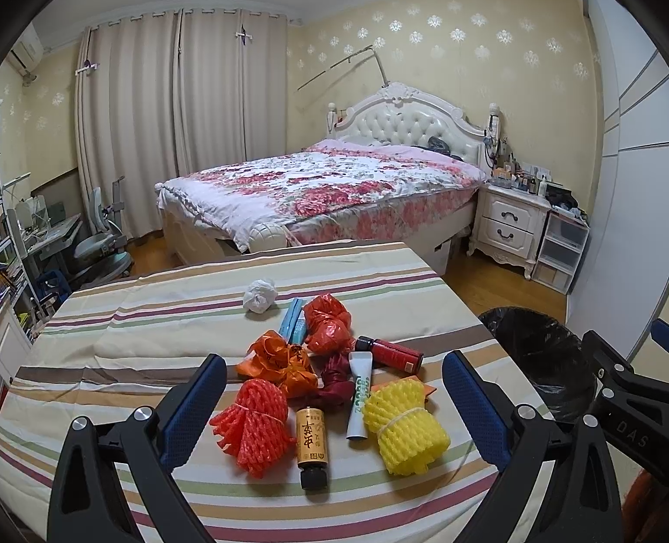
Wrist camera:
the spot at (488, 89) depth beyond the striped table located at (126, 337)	1.2m
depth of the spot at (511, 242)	1.5m
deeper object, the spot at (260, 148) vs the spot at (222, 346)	the spot at (260, 148)
